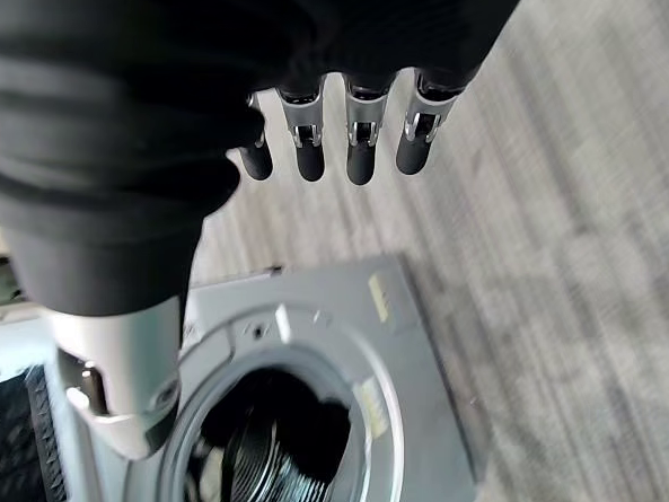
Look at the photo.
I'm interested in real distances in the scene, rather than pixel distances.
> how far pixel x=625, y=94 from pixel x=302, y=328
about 23.6 in
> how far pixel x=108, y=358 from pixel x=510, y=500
about 35.2 in
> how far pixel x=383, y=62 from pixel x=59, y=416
about 19.8 in
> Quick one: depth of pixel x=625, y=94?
about 20.9 in
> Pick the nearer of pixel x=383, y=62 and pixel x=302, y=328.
pixel x=383, y=62
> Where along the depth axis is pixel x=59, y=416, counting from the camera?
about 15.5 in
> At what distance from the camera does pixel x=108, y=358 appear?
about 2.8 in
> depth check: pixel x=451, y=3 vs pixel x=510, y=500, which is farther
pixel x=510, y=500
